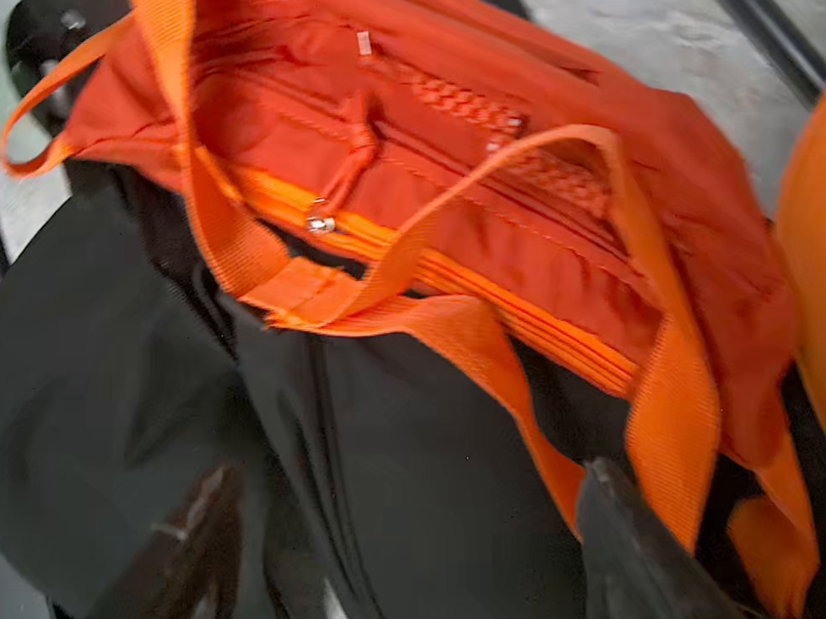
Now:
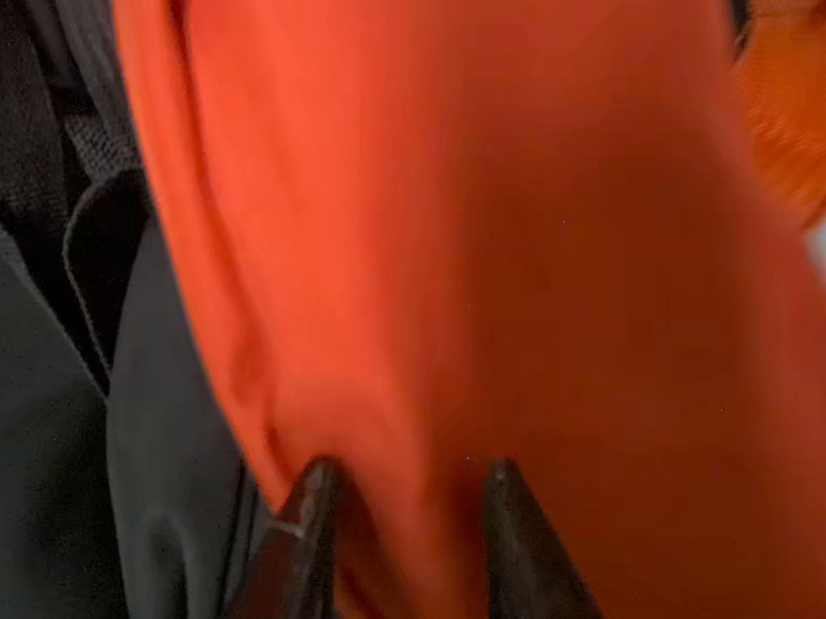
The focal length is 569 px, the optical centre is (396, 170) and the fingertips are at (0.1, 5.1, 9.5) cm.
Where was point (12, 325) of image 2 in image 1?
[183, 345]
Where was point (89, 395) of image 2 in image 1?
[230, 373]
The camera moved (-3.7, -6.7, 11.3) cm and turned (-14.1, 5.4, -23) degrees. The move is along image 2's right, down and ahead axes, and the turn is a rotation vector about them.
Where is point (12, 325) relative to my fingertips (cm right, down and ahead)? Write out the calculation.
Same point in image 1: (183, 345)
Lens distortion: small
Without the rotation = (183, 345) rotated by (14.1, -5.4, 23) degrees = (102, 100)
Disparity in y = 100 - 325 = -225 px
Pixels from centre = 100 - 170 = -70 px
Depth = (focal length × move down - pixels from centre × move ahead) / disparity = (569 × (-6.7) - (-70) × 11.3) / (-225) = (-3812.3 - (-791)) / (-225) = -3021.3 / (-225) = 13.4 cm
Right of the camera ≈ -9.1 cm
Down from the camera ≈ 3.4 cm
From the fingertips = (right, down, depth) - fingertips = (-9.1, 3.4, 13.4) - (0.1, 5.1, 9.5) = (-9.2, -1.7, 3.9) cm
If I closed now, would that point be between the fingertips? no
